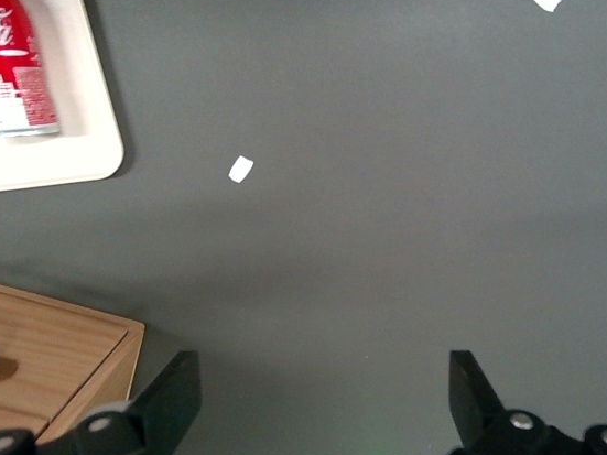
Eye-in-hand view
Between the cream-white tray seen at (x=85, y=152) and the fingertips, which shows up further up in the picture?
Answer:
the cream-white tray seen at (x=85, y=152)
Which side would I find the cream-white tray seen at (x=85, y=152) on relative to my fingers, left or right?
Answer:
left
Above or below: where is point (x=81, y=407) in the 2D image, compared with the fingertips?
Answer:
below
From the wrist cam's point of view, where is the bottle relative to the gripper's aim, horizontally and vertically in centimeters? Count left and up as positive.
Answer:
31.7, 12.3
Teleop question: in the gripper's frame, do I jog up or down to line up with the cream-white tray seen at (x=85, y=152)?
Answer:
up
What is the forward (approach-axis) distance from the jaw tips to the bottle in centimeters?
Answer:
28.3
